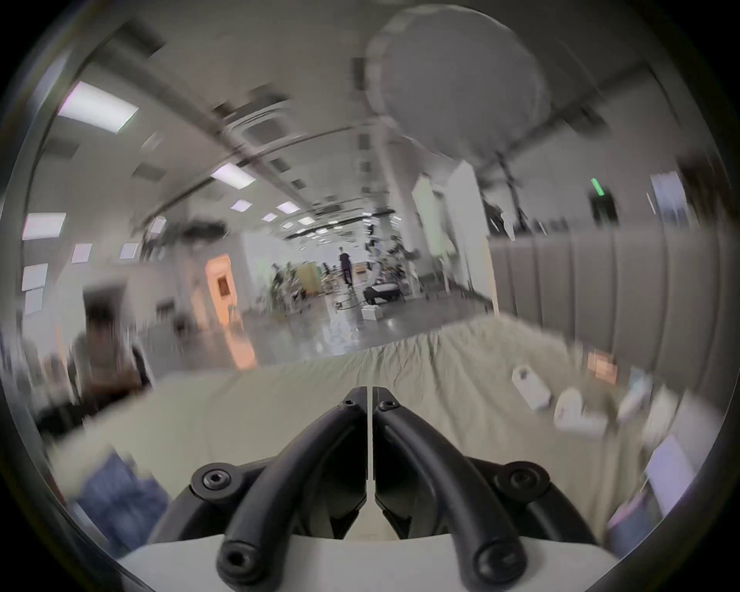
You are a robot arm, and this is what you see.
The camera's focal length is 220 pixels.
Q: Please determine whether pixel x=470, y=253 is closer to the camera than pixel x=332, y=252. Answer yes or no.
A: Yes.
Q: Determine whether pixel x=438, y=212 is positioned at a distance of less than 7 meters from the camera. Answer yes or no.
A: Yes.
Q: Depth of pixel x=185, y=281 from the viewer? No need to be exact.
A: 5.5 meters.
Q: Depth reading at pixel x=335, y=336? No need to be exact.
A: 2.9 meters.
